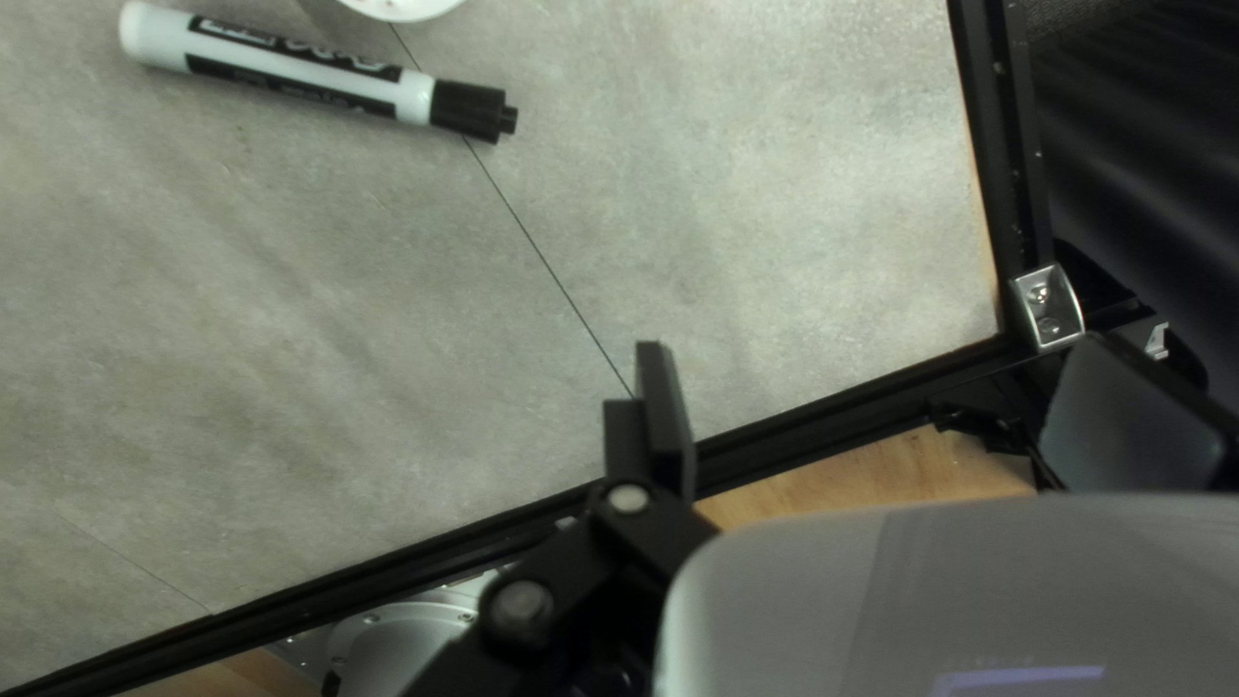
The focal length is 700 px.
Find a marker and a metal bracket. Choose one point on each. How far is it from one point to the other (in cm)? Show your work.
Marker: at (174, 39), depth ≈ 19.9 cm
Metal bracket: at (1043, 291), depth ≈ 28.3 cm
Offset in the image plane ≈ 30.7 cm
Depth offset = 28.3 - 19.9 = 8.4 cm
Total distance = √(offset in the image plane² + depth offset²) = √(30.7² + 8.4²) = 31.8 cm
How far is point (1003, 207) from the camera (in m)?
0.268
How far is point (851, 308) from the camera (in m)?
0.289
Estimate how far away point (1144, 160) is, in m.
0.333
